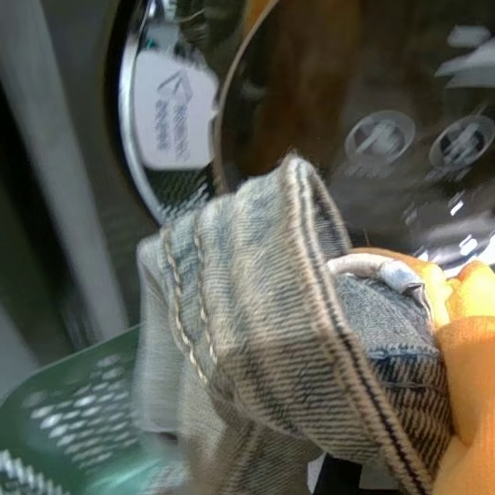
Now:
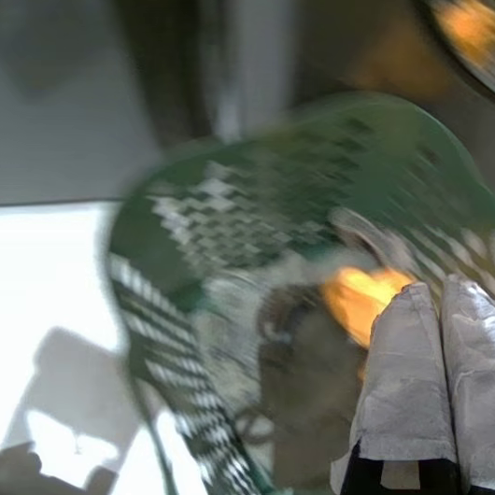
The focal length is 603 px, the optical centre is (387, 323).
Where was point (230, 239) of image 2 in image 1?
[99, 427]
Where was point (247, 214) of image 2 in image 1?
[109, 405]
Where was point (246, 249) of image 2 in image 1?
[116, 435]
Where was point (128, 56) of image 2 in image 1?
[6, 309]
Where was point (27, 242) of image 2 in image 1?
out of view
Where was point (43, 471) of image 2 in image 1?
out of view
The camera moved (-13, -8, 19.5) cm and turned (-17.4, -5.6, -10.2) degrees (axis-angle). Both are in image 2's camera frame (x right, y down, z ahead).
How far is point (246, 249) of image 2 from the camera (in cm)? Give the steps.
Same point in image 1: (116, 435)
Lens distortion: small
Without the rotation = (116, 435) rotated by (17.4, 5.6, 10.2) degrees = (185, 207)
Shift in x = 185 - 246 = -61 px
Pixels from centre = 185 - 387 = -202 px
Depth = (focal length × move right - pixels from centre × move ahead) / shift = (603 × (-13) - (-202) × 19.5) / (-61) = (-7839 - (-3939)) / (-61) = -3900 / (-61) = 63.9 cm
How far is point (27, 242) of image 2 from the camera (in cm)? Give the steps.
Same point in image 1: out of view, so can't triangulate
Depth ≈ 66.6 cm
